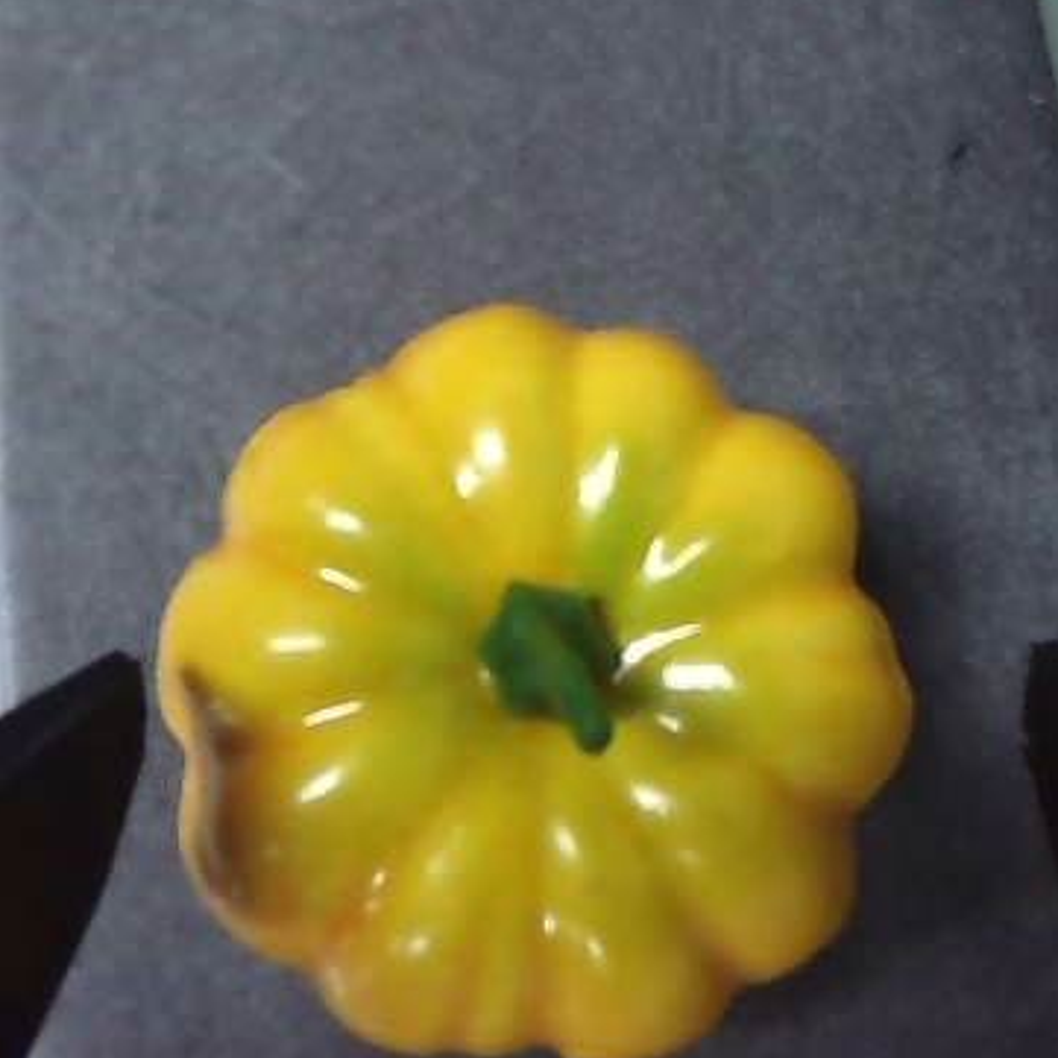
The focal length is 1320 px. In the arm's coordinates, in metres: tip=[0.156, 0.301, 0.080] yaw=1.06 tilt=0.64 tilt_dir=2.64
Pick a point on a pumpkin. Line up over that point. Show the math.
Pumpkin: pixel (537, 836)
Where the gripper would land: (593, 694)
Offset right in the picture ≈ -0.005 m
Offset up in the picture ≈ -0.012 m
Picture right, in the arm's axes = (cos(yaw), sin(yaw)) = (cos(1.06), sin(1.06)) = (0.489, 0.872)
Picture up, in the arm's axes = (-sin(yaw), cos(yaw)) = (-0.872, 0.489)
Move = offset right × picture right + offset up × picture up = -0.005 × (0.489, 0.872) + (-0.012) × (-0.872, 0.489) = (0.008, -0.010) m
Target = tip + move = (0.156, 0.301) + (0.008, -0.010) = (0.164, 0.291) m
Distance to move = √(0.008² + (-0.010)²) = 0.013 m
Already lined up (within 0.02 m)? 0.013 < 0.02, so yes
